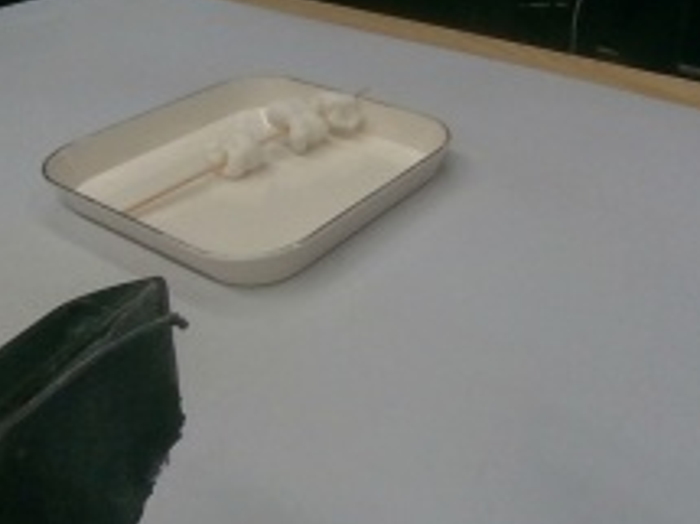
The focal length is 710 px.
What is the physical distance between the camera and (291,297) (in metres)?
0.277

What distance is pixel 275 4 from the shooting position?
0.682 m

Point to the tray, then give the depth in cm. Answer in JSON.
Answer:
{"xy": [249, 258], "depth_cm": 27.0}

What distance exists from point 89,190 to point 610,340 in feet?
0.816

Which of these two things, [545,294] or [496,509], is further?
[545,294]

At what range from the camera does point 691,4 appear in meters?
1.602

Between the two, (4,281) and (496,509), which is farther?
(4,281)

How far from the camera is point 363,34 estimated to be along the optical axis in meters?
0.539

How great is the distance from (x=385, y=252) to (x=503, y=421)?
0.102 meters

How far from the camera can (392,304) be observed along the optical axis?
0.880ft

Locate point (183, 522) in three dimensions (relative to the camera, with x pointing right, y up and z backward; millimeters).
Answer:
(-44, -70, -198)

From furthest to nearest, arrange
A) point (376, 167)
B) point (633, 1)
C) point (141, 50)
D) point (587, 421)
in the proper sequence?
point (633, 1) → point (141, 50) → point (376, 167) → point (587, 421)

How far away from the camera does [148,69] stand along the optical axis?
494 millimetres

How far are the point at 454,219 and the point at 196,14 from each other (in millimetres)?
375

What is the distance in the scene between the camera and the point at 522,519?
18.7cm

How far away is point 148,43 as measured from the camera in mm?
542

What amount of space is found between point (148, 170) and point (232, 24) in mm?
247

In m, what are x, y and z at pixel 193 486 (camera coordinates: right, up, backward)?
(-0.043, -0.064, -0.207)
